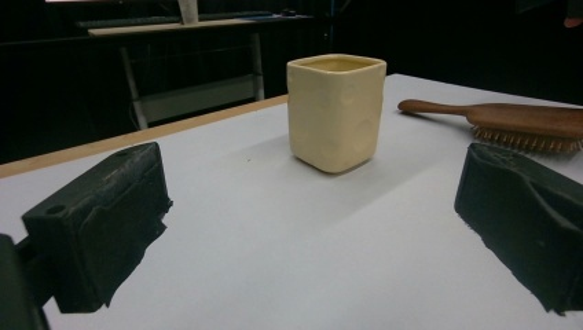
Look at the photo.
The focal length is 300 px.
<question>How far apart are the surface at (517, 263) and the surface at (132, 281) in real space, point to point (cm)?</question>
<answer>22.3 centimetres.</answer>
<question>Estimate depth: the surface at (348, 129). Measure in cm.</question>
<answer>29.6 centimetres.</answer>
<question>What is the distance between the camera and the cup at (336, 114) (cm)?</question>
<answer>28.4 centimetres.</answer>
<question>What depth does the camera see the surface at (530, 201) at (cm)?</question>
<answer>6.8 centimetres.</answer>
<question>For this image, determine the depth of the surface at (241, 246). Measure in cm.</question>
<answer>23.7 centimetres.</answer>
